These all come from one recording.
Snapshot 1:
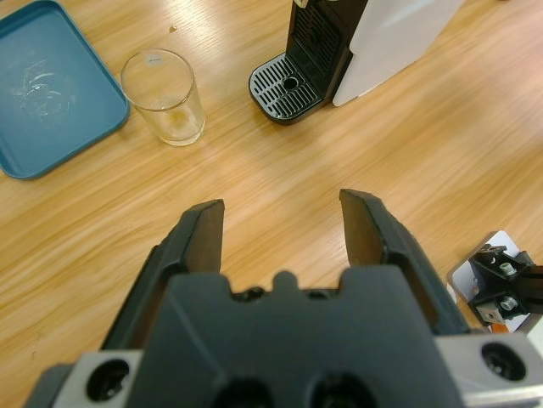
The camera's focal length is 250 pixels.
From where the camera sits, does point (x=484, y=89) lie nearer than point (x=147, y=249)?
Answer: no
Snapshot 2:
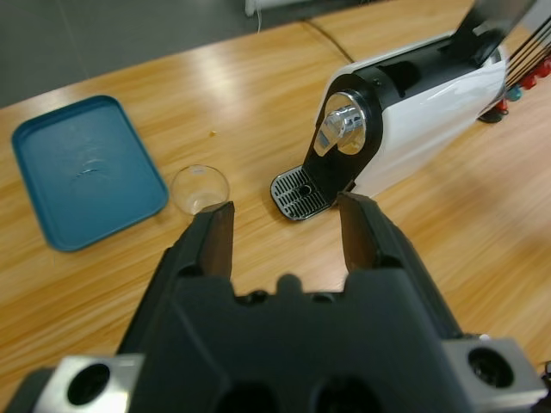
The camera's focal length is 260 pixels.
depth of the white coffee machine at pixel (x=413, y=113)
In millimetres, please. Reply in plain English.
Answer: The z-distance from the camera to the white coffee machine at pixel (x=413, y=113) is 248 millimeters.
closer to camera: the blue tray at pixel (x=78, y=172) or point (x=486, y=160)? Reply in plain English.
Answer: Looking at the blue tray at pixel (x=78, y=172) and point (x=486, y=160), what sits nearer the lens is the blue tray at pixel (x=78, y=172).
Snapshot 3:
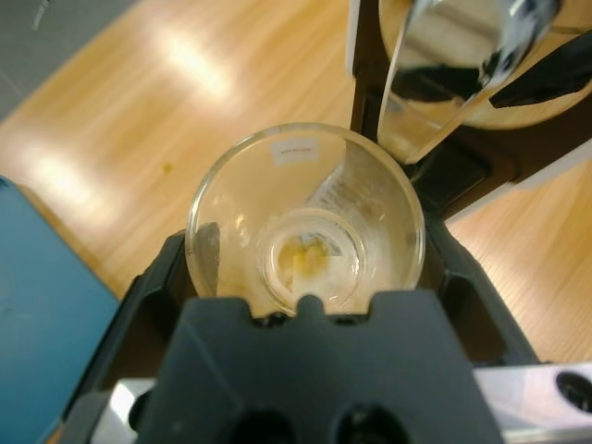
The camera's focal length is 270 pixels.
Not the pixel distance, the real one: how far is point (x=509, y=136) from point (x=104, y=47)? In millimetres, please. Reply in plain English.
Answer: The 3D distance between point (x=509, y=136) and point (x=104, y=47) comes to 394 millimeters.
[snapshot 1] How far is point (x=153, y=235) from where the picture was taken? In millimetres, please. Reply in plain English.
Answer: Relative to the camera, point (x=153, y=235) sits at a depth of 304 millimeters.
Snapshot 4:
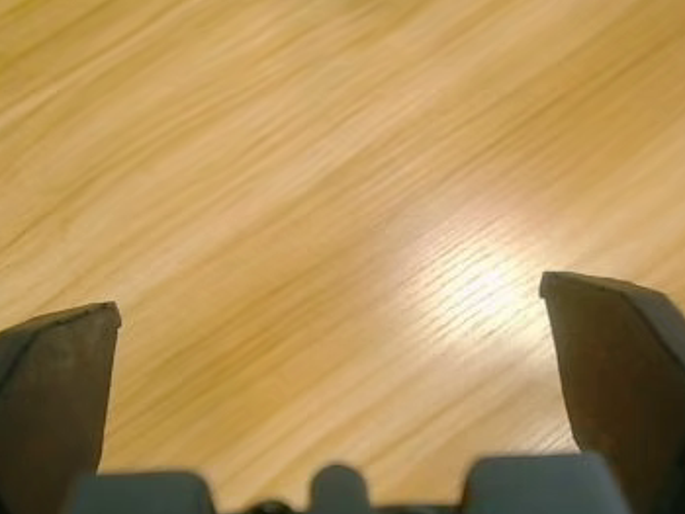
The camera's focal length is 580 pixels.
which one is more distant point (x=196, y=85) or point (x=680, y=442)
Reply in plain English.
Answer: Between point (x=196, y=85) and point (x=680, y=442), the greater distance from the camera belongs to point (x=196, y=85).
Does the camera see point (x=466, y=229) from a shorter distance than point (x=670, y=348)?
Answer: no
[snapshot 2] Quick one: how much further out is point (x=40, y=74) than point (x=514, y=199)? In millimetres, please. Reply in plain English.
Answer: Compared with point (x=514, y=199), point (x=40, y=74) is farther from the lens by 822 millimeters.
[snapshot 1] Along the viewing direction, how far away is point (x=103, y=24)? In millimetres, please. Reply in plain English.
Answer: Point (x=103, y=24) is at a depth of 344 millimeters.
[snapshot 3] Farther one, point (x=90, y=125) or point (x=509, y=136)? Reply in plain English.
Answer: Depth comparison of point (x=90, y=125) and point (x=509, y=136): the farther is point (x=90, y=125).
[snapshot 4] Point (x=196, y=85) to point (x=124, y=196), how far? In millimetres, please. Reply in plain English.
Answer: The direct distance between point (x=196, y=85) and point (x=124, y=196) works out to 57 millimeters.
